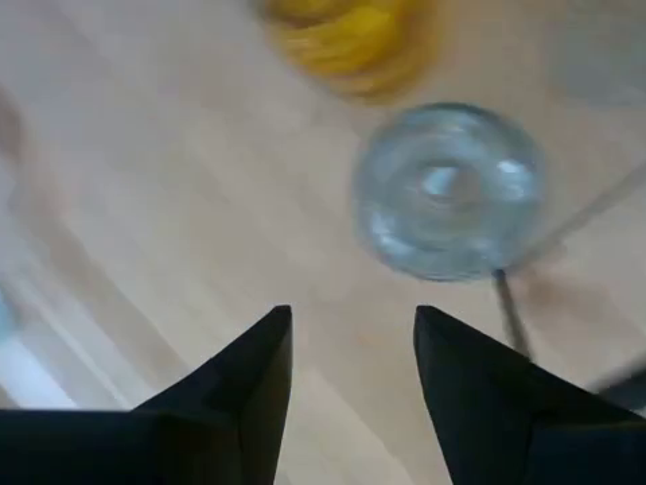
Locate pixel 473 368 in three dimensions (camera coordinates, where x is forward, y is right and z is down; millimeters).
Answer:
(74, 25, 21)

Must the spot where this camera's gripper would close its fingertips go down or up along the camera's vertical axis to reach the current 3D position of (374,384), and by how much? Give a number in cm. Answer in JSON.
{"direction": "down", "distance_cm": 8.4}

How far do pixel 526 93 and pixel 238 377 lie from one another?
236mm

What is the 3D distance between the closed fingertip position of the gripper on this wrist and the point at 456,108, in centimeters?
18.1

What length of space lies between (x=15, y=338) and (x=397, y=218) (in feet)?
1.296

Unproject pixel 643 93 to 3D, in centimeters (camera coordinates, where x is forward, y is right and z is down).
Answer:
(23.1, 16.8, -7.8)

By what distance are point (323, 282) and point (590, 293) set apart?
6.61 inches

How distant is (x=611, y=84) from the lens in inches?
9.17

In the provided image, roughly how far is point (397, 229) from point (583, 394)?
227 millimetres

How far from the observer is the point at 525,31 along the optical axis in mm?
232

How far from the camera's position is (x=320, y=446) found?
13.66 inches

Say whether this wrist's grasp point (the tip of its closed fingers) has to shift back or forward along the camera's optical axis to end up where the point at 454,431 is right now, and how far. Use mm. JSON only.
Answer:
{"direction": "back", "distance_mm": 27}

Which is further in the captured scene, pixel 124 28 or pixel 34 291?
pixel 34 291

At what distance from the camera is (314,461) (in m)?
0.352

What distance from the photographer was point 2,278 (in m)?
0.407

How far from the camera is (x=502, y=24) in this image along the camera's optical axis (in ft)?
0.760

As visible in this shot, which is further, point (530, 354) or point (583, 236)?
point (530, 354)

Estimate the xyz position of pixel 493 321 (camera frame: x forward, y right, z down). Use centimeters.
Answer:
(28.5, 11.1, 5.1)

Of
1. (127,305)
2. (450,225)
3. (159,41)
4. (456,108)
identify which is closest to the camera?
(456,108)

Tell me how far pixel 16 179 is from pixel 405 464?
1.319 feet

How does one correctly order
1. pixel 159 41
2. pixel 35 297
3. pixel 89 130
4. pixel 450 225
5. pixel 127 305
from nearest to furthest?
pixel 450 225
pixel 159 41
pixel 89 130
pixel 127 305
pixel 35 297

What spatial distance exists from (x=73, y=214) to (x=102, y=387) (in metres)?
0.164

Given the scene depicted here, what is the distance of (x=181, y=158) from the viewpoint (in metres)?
0.322

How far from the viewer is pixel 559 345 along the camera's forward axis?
0.909ft

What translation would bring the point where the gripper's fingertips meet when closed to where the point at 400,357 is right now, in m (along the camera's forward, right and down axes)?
(0.200, 0.047, 0.062)

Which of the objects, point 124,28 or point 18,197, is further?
point 18,197

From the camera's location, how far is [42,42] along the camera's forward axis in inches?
13.11
